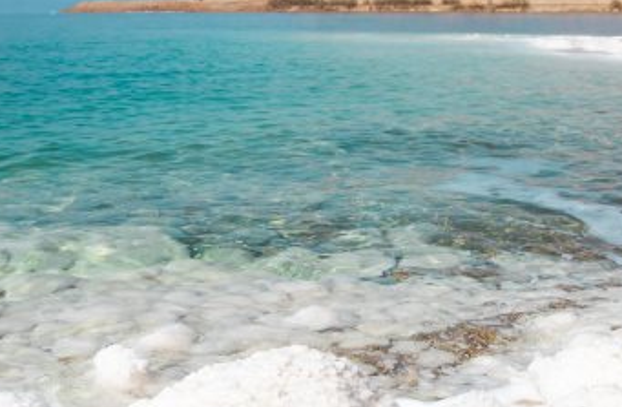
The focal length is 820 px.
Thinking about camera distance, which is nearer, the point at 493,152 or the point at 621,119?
the point at 493,152

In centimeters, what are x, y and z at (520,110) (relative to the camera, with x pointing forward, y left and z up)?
(1762, -442, 195)

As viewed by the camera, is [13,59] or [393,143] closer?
[393,143]

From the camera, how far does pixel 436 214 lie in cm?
882

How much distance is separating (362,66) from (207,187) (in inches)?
804

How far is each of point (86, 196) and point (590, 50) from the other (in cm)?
2701

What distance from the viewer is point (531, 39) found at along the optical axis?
41701mm

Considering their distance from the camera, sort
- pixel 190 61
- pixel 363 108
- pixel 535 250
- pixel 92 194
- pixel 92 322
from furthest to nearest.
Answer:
pixel 190 61, pixel 363 108, pixel 92 194, pixel 535 250, pixel 92 322

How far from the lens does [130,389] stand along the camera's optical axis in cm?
449

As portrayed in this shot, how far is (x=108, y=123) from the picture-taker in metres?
16.9

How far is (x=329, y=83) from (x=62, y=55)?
1868 centimetres

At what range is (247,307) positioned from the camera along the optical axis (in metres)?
5.98

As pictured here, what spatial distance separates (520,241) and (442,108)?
1095cm

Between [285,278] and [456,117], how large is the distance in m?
10.9

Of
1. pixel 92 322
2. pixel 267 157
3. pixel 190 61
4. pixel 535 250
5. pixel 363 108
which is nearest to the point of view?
pixel 92 322

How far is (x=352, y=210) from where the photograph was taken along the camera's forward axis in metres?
9.16

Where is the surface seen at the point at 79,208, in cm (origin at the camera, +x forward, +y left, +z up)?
(944, 268, -7)

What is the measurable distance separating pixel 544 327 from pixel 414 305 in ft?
3.14

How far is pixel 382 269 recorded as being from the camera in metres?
6.92

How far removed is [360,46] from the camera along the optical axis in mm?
41477

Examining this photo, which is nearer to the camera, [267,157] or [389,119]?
[267,157]

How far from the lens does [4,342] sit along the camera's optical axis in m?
5.31

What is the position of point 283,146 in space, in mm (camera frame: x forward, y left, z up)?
(13823, 465, 936)
